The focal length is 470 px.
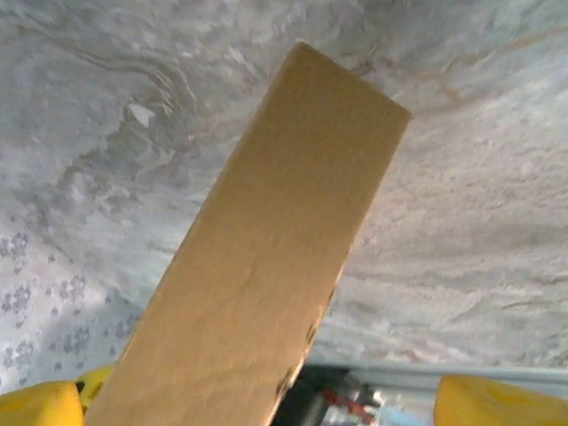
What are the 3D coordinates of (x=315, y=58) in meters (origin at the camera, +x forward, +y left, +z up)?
(0.136, -0.009, 0.044)

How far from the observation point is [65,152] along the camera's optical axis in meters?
0.406

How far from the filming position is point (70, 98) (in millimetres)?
325

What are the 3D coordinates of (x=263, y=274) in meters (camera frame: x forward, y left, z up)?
(0.122, 0.005, -0.016)

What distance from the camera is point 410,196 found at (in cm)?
23.9

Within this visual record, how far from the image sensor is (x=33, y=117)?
0.381 meters

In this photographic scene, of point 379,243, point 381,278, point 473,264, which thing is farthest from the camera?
point 381,278

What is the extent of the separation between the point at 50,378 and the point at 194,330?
28.99 inches

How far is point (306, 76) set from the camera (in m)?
0.134

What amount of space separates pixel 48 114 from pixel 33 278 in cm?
48.1

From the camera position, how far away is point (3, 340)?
70.0 cm

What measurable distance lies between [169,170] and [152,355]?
241 mm

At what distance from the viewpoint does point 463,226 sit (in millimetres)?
238

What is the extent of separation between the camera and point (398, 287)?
31.5 centimetres

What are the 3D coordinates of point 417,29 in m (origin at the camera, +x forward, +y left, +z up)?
(0.169, -0.047, 0.064)

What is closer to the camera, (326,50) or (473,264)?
(326,50)

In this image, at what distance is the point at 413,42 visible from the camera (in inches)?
6.84

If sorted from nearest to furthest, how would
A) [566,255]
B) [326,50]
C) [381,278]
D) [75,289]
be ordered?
1. [326,50]
2. [566,255]
3. [381,278]
4. [75,289]

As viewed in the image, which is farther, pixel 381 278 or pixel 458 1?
pixel 381 278

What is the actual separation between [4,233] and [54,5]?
60.6 cm

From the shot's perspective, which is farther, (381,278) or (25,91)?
(25,91)

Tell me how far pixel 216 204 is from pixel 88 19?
0.184 metres

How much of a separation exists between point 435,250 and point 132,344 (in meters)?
0.194
